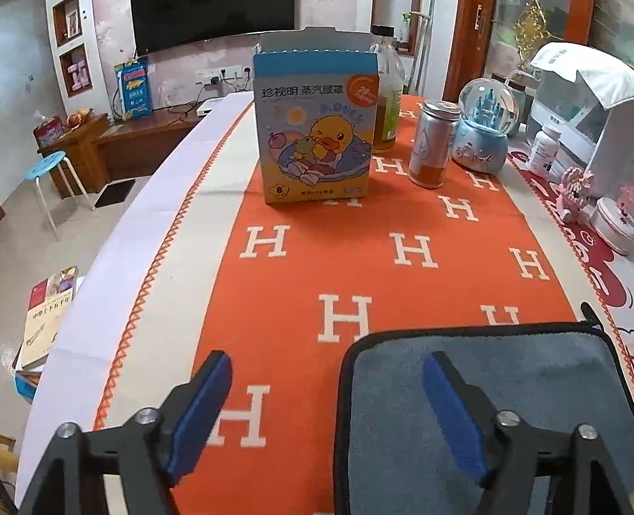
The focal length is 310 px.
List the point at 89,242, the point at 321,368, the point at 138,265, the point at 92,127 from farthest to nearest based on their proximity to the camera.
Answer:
the point at 92,127 > the point at 89,242 > the point at 138,265 > the point at 321,368

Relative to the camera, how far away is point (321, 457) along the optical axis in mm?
169

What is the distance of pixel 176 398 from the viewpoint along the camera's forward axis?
78mm

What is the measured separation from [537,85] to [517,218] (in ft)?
1.597

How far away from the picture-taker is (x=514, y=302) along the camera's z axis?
25.8 cm

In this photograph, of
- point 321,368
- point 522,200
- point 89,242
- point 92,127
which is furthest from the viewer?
point 92,127

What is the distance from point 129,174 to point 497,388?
2.348 m

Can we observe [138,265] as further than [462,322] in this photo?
Yes

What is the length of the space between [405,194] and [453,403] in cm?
32.8

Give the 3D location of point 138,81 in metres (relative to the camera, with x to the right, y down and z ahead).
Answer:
(-1.286, -1.287, 1.651)

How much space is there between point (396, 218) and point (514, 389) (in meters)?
0.222

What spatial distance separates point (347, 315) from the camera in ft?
0.820

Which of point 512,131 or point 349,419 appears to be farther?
point 512,131

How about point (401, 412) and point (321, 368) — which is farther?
point (321, 368)

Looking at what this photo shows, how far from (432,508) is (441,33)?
201.0 cm

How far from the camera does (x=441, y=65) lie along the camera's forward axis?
1.432 meters

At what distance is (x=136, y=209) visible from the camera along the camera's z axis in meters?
0.358

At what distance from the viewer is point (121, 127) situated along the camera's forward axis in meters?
1.715

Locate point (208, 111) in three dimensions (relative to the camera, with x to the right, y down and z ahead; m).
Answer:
(-0.678, -0.917, 1.664)

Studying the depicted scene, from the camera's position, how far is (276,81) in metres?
0.250

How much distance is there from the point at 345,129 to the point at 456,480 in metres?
0.321

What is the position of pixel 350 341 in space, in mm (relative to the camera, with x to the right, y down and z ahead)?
(26, 66, 232)

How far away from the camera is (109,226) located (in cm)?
151.6
